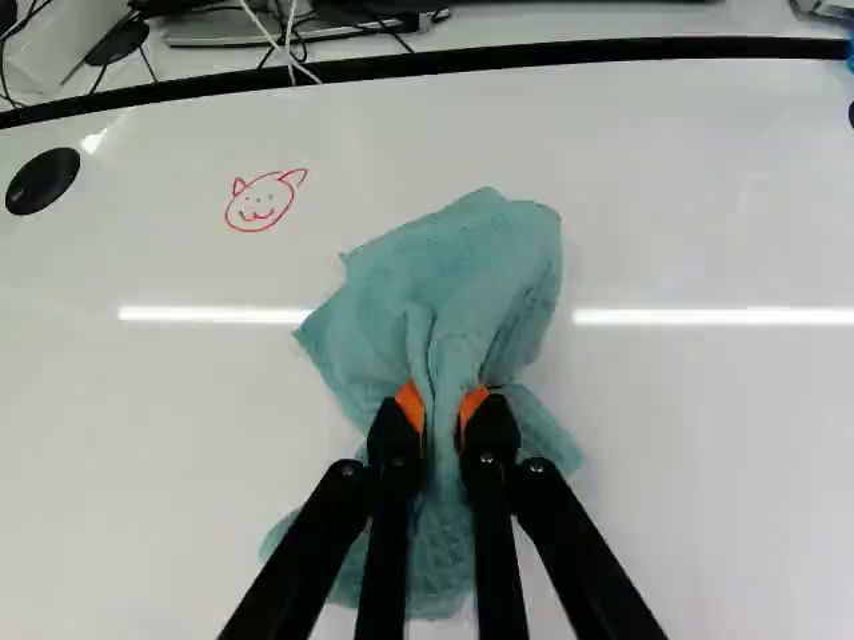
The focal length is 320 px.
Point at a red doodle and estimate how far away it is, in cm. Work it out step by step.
Position in the image: (262, 202)
Edges: (225, 208), (295, 197)
Span in pixels = sqrt((295 - 225)^2 + (208 - 197)^2) = 71 px
True span: about 6.4 cm
Distance from the camera = focal length * true span / span in pixels = 320 * 6.4 / 71 = 28.8 cm
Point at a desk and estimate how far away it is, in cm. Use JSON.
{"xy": [695, 454], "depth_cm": 18.7}
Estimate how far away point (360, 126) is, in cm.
30.1
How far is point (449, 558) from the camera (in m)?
0.138
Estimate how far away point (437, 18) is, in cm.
33.4
